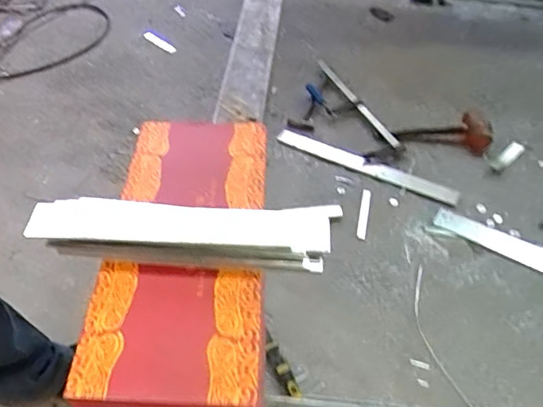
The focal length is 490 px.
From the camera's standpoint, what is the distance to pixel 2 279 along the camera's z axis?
3.423ft

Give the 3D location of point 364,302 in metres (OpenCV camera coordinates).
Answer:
(0.197, 0.211, 1.050)

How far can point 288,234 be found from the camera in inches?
17.95

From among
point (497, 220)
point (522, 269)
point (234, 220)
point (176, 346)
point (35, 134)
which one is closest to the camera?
point (176, 346)

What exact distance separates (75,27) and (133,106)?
62.4 cm

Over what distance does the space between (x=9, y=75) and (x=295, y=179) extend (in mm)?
1049

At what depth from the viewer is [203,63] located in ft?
5.306

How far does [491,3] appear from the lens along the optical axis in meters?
2.019

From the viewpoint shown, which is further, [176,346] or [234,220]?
[234,220]

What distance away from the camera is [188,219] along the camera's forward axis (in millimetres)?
464

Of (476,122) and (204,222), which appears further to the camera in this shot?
(476,122)

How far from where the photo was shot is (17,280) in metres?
1.053

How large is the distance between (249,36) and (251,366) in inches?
28.23

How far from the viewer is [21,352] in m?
0.741

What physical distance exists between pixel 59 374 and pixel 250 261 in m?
0.626

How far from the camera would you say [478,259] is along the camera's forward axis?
112.7 centimetres

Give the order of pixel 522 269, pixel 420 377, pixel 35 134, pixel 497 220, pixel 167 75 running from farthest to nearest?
pixel 167 75
pixel 35 134
pixel 497 220
pixel 522 269
pixel 420 377

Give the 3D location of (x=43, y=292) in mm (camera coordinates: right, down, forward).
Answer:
(-503, 195, 1045)

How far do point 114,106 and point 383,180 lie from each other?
828 mm

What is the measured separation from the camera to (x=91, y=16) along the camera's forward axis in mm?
1856

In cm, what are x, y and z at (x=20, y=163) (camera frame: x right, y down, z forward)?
(-70.4, -11.3, 132.5)

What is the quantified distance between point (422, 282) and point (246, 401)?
2.636 feet
